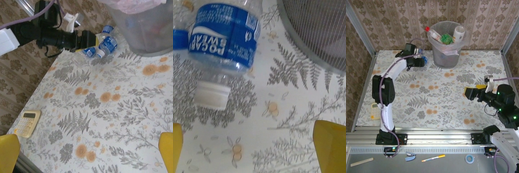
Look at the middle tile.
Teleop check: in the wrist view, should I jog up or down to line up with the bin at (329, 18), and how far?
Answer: Shift 44 mm up to line up.
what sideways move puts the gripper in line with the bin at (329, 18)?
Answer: 75 mm right or so.
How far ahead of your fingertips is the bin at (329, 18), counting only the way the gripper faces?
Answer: Still 87 mm.
